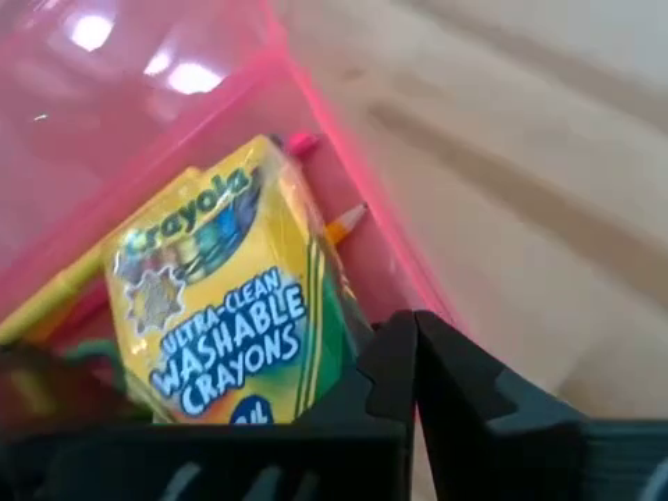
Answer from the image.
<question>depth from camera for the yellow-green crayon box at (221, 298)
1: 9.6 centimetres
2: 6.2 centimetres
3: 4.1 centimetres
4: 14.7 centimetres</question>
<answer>4: 14.7 centimetres</answer>
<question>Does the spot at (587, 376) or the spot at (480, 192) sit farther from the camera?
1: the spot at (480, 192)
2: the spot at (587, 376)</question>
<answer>1: the spot at (480, 192)</answer>
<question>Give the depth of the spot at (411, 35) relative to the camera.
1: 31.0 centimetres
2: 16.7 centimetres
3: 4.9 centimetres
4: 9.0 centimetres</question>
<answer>2: 16.7 centimetres</answer>
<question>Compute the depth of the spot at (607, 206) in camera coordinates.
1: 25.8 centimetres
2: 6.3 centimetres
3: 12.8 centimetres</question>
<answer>3: 12.8 centimetres</answer>
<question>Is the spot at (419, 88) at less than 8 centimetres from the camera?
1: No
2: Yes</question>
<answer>1: No</answer>
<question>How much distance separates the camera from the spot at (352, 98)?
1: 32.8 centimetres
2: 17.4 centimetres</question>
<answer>2: 17.4 centimetres</answer>
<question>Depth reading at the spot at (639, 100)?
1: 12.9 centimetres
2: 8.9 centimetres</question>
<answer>1: 12.9 centimetres</answer>
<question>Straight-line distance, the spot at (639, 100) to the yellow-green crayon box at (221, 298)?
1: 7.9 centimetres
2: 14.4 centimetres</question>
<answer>2: 14.4 centimetres</answer>
